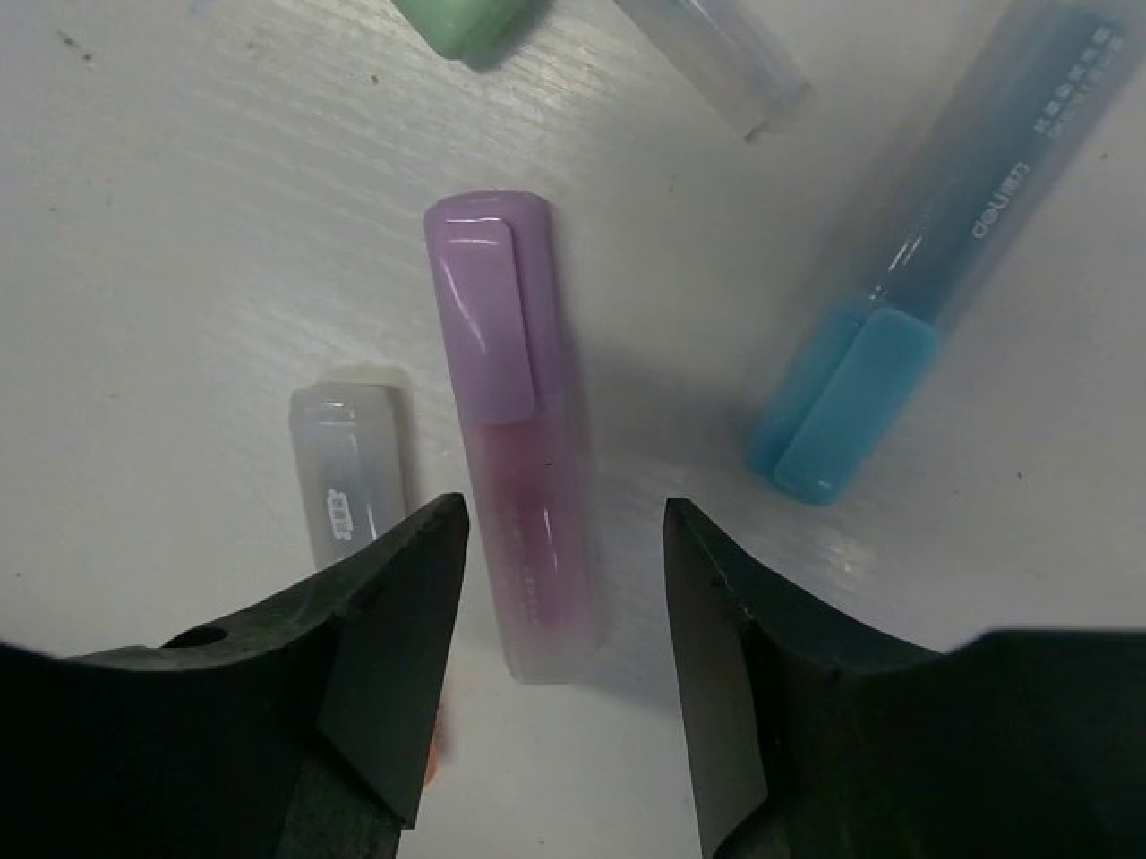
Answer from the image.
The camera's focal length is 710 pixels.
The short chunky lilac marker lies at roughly 15.2 centimeters from the camera.
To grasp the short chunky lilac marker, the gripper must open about 2.5 centimeters.
